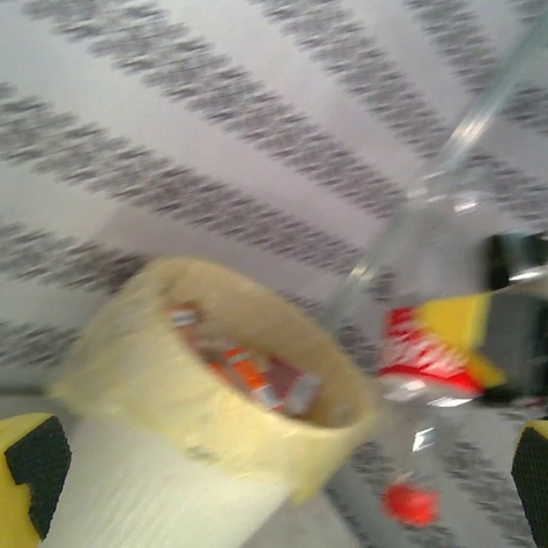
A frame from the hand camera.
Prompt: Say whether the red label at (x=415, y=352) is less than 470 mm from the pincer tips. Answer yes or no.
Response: yes

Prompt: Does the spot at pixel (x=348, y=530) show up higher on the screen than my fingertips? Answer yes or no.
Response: no

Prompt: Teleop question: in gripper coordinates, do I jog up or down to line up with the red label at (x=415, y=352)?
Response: down

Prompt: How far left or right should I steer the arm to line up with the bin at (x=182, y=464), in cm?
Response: left by 8.8

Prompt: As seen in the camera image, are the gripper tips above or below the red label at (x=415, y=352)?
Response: below

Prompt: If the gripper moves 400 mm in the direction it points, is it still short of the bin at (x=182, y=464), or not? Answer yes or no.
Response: no

